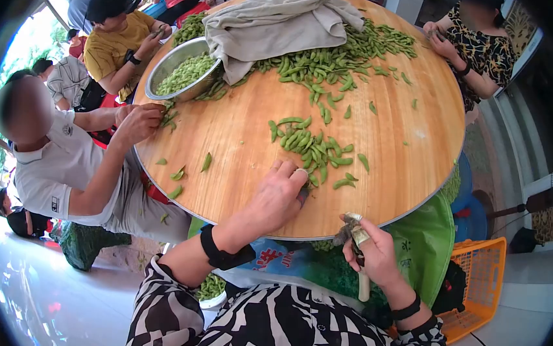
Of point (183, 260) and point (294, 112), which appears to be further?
point (294, 112)

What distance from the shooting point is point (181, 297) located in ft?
0.765

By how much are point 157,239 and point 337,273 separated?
1.958ft

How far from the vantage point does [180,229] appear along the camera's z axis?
60.5 centimetres

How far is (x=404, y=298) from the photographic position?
0.714ft

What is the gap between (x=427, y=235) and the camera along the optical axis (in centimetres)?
36.3

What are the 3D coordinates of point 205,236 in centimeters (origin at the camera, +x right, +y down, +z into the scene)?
(-11.1, 9.6, 28.4)

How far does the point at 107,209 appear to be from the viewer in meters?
0.562

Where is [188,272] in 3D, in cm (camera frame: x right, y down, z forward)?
(-13.8, 15.2, 25.8)

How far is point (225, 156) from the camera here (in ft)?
1.351

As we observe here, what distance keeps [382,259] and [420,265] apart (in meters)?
0.258

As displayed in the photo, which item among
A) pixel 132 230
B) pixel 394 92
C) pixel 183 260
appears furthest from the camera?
pixel 132 230

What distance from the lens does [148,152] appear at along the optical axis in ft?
1.469

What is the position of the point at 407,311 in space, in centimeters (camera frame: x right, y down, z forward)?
(21.8, 22.4, 21.5)

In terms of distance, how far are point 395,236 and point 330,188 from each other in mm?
264

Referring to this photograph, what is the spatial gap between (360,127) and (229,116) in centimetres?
29.5

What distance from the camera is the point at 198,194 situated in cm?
39.2

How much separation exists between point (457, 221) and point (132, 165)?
1.759m

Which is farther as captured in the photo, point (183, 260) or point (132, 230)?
point (132, 230)

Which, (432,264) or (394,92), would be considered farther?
(394,92)

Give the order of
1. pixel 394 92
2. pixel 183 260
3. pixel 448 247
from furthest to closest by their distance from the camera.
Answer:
pixel 394 92 > pixel 448 247 > pixel 183 260

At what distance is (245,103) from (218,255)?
34.2cm

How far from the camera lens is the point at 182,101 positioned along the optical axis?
476 mm
